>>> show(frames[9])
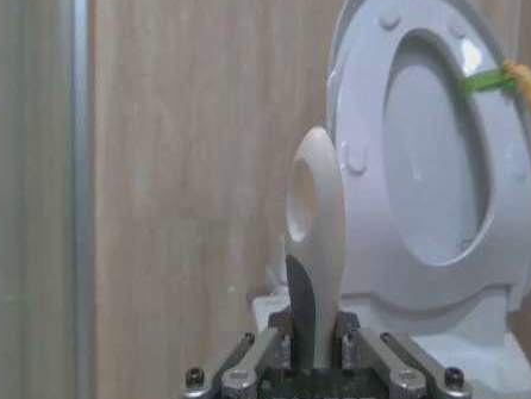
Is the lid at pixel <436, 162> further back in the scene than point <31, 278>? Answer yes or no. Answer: No
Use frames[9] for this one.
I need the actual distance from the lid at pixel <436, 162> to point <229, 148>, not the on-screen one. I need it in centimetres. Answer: About 44.8 cm
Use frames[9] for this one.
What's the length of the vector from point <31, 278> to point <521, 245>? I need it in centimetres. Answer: About 89.5 cm
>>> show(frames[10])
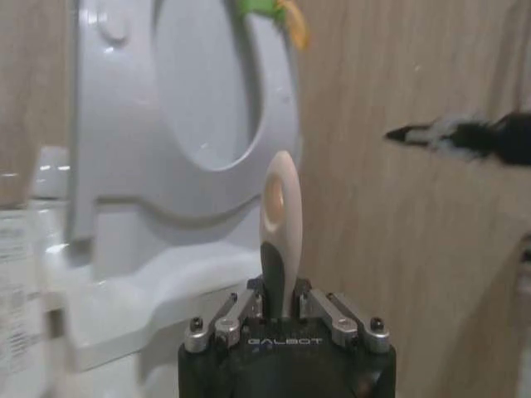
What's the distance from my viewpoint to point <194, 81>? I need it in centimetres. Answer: About 46.7 cm
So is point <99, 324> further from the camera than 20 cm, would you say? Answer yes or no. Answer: Yes
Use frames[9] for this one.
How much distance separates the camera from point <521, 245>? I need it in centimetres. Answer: About 61.9 cm
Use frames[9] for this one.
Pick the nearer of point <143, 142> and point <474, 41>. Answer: Point <474, 41>
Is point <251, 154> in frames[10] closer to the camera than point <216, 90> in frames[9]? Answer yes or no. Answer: Yes
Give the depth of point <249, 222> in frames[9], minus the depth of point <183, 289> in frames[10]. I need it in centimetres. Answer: 49.0 cm
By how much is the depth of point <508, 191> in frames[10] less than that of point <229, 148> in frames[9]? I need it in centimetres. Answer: 33.7 cm
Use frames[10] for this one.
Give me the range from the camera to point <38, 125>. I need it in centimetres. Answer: About 56.1 cm
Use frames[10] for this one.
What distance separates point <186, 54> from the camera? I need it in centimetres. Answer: About 45.5 cm
